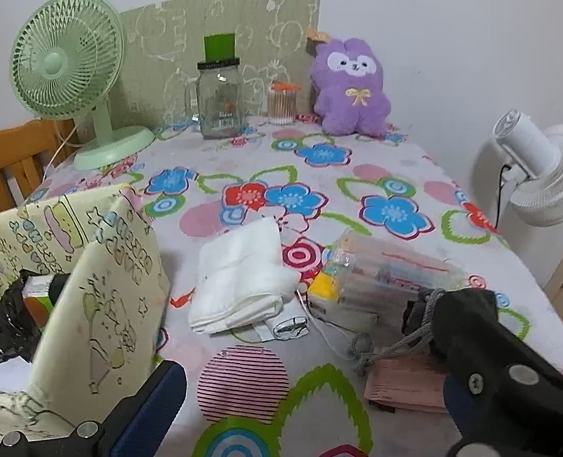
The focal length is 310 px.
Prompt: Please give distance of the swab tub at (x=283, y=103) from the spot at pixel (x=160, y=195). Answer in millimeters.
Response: 304 millimeters

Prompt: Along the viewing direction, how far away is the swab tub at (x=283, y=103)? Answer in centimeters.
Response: 56.0 centimeters

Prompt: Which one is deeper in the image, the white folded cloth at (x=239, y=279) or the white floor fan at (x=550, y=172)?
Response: the white floor fan

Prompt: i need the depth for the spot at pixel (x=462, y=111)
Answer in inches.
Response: 25.3 inches

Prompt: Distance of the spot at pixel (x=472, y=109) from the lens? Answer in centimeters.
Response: 63.8 centimeters

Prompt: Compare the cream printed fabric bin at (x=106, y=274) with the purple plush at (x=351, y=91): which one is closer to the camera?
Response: the cream printed fabric bin

